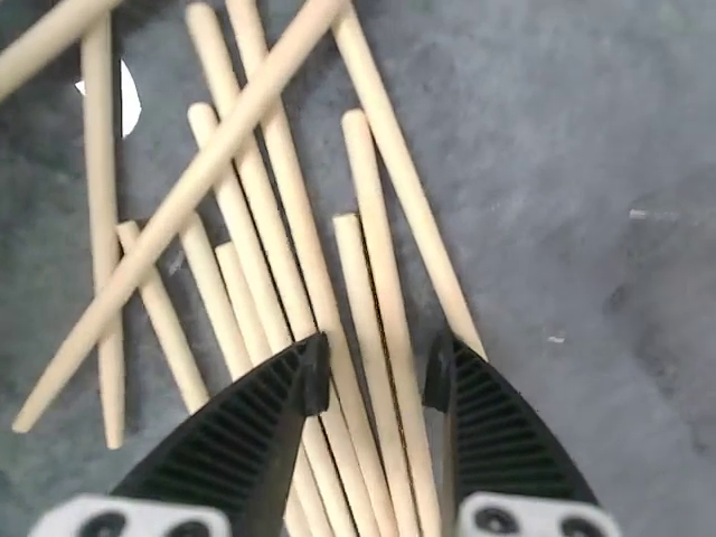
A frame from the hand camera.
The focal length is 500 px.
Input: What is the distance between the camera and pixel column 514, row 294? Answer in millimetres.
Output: 126
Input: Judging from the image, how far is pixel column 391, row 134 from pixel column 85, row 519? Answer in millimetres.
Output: 88
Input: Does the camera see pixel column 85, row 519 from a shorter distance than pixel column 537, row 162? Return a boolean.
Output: True
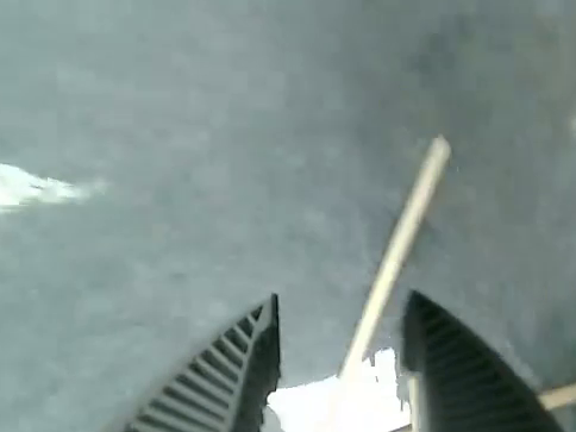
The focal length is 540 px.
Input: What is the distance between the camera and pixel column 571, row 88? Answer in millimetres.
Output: 196
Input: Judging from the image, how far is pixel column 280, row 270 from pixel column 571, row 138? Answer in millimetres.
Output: 124
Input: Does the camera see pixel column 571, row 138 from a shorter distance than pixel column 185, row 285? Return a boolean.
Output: True
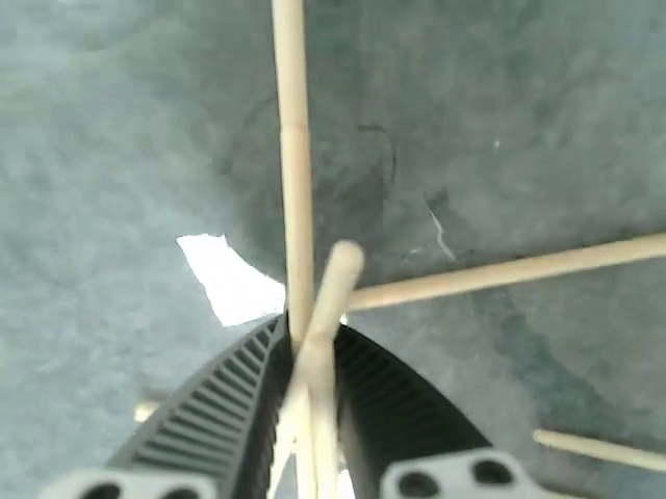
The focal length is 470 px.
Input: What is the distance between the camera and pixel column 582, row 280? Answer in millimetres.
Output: 137
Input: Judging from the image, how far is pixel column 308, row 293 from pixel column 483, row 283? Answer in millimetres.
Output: 51
